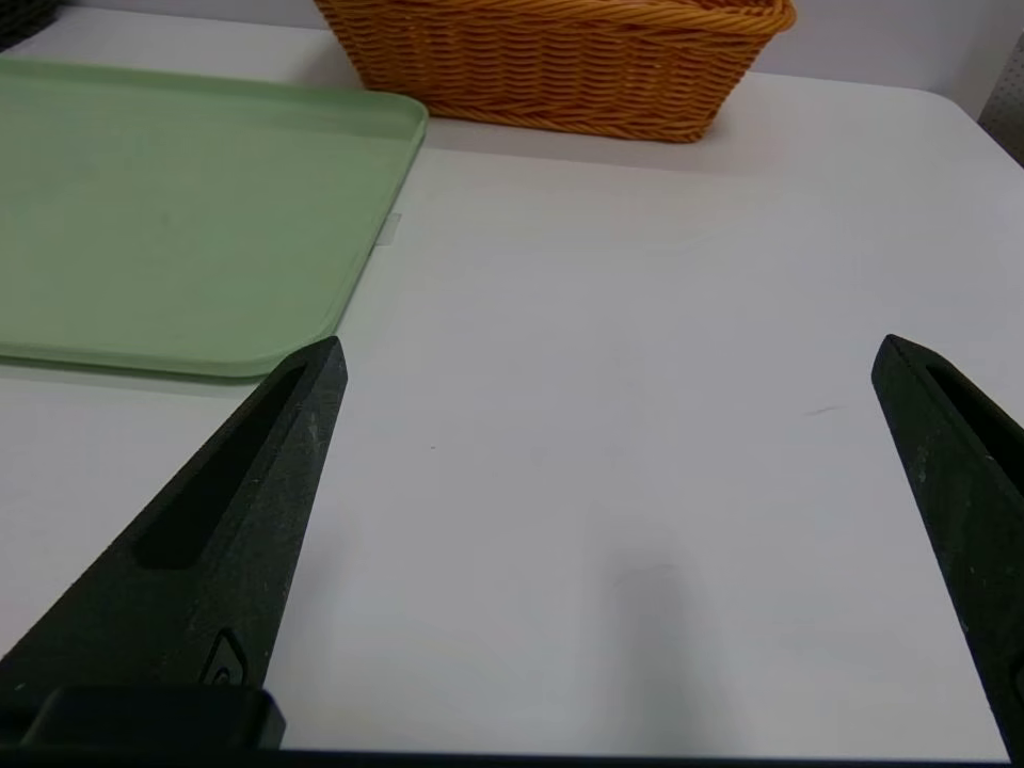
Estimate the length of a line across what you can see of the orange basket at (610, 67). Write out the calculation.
Physical span ≈ 23.6 cm
Edges: (357, 70), (745, 70)
Span in the image = 745 - 357 = 388 px
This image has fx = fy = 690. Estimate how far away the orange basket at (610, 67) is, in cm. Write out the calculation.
Depth = focal length * physical span / span in the image = 690 * 23.6 / 388 = 42.0 cm
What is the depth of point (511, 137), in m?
0.437
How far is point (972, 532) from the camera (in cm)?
8.9
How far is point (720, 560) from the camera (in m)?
0.218
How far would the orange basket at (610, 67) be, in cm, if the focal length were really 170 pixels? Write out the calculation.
Depth = focal length * physical span / span in the image = 170 * 23.6 / 388 = 10.3 cm
